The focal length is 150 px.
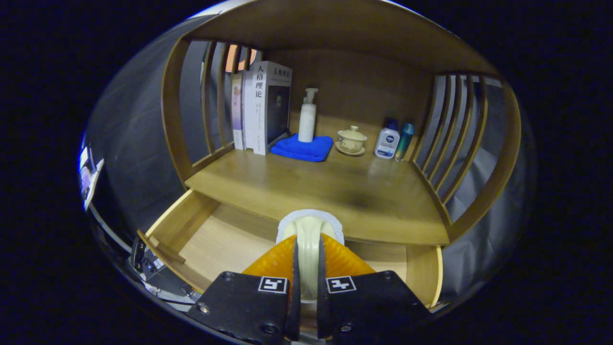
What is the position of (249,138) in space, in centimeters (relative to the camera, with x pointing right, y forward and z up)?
(-15.5, 36.0, 10.4)

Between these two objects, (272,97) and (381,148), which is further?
(381,148)

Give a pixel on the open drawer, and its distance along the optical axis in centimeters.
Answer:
(225, 239), 25.8 centimeters

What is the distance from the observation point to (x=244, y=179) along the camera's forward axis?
27.8 cm

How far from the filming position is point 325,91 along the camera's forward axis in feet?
1.276

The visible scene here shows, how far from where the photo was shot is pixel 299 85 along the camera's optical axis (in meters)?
0.391

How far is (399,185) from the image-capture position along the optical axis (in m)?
0.308

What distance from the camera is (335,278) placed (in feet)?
0.214

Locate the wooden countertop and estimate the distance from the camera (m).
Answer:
(335,191), 0.272 m

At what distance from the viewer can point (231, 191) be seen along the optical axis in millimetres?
244

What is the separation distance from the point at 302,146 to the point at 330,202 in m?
0.200

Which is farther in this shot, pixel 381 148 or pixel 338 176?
pixel 381 148

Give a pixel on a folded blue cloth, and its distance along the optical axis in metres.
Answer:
(302, 148), 0.373 metres

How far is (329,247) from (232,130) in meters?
0.387

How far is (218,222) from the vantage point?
0.295 m

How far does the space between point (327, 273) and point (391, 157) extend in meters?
0.441

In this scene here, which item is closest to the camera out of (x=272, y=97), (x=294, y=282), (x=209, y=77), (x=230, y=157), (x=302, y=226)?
(x=294, y=282)

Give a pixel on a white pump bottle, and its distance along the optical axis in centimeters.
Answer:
(307, 117), 40.5 centimeters

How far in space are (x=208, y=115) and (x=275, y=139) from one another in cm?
20.0

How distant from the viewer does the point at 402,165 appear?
1.325ft

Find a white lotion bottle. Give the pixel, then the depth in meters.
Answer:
(387, 141), 0.399 meters

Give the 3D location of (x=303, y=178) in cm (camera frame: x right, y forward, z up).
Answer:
(-1.4, 30.0, -1.0)

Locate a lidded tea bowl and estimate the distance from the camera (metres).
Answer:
[351, 139], 0.382 metres
